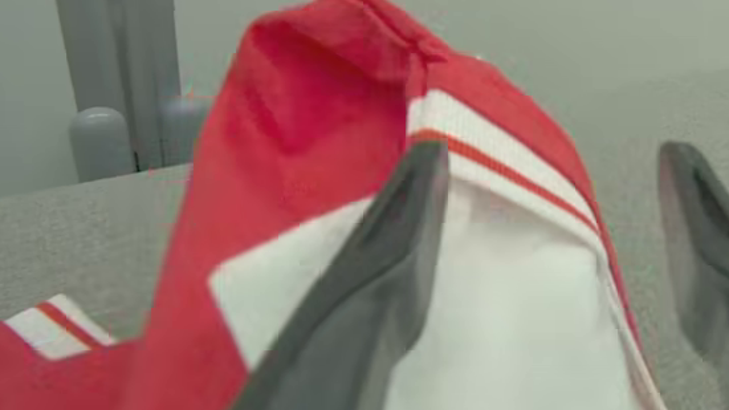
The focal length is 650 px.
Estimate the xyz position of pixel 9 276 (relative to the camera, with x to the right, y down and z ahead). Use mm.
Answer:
(-119, 23, 262)

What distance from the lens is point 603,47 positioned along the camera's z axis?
0.735m

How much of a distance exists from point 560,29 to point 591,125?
1.203 ft

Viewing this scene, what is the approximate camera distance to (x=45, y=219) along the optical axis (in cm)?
28.8

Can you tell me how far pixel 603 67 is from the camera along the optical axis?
0.756m

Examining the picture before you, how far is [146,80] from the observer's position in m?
0.579

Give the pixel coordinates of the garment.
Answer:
(493,309)

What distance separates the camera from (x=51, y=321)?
245mm

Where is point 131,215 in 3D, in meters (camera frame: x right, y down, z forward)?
(-0.089, 0.003, 0.290)

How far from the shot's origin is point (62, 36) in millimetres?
534

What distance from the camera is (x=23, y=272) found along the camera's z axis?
26.4cm

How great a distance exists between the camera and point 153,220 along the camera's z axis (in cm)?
28.7
